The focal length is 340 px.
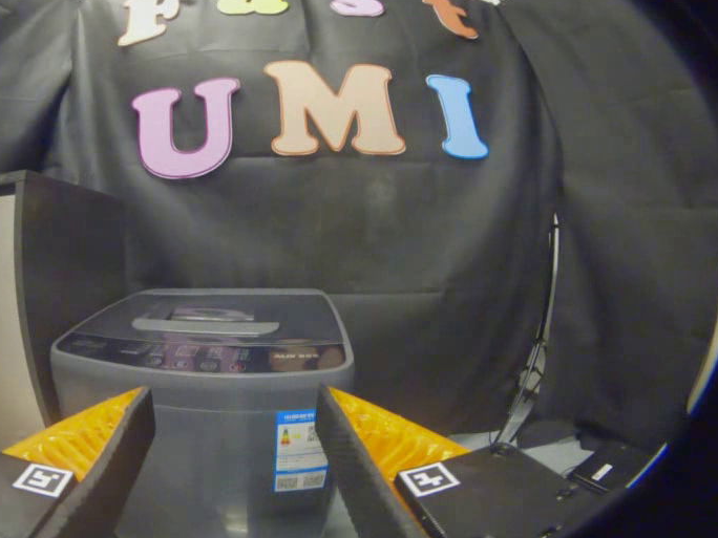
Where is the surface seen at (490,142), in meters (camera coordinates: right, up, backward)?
(0.403, 0.390, -0.871)

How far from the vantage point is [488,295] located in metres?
0.91

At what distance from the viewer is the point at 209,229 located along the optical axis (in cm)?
75.5

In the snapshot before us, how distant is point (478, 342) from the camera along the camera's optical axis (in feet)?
3.04

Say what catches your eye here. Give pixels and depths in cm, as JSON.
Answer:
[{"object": "glossy control panel", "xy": [199, 356], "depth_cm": 33.4}]

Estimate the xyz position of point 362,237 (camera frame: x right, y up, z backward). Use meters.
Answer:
(0.011, 0.085, -0.826)

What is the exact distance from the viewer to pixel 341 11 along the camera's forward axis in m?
0.76

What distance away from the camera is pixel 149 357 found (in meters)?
0.31

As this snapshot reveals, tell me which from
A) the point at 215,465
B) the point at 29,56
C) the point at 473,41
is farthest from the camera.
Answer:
the point at 473,41

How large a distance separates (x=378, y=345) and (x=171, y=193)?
0.68 meters

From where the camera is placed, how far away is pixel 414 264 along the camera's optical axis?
2.816 feet

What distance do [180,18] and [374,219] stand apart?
3.004 feet

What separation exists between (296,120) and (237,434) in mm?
765

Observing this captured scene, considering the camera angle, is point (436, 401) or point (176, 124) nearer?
point (176, 124)

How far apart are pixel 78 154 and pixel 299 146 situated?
2.022 feet

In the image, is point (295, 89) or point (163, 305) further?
point (295, 89)

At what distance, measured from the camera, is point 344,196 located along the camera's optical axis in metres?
0.81

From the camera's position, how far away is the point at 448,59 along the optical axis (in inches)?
32.69
